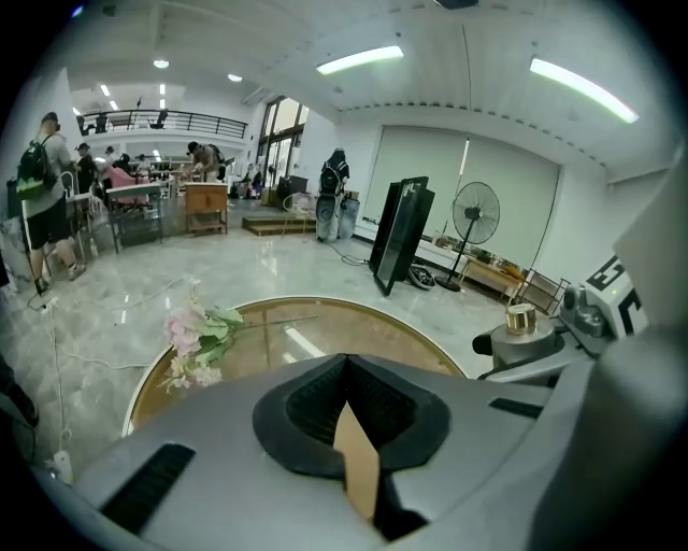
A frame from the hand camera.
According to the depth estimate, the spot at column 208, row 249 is 1.5 m from the camera.
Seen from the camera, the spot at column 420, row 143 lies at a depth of 2.2 m.
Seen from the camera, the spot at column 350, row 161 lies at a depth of 2.9 m.
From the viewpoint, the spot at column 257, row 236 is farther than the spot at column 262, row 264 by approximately 0.7 m.
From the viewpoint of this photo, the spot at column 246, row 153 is 4.6 m away.
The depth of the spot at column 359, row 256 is 2.3 m.
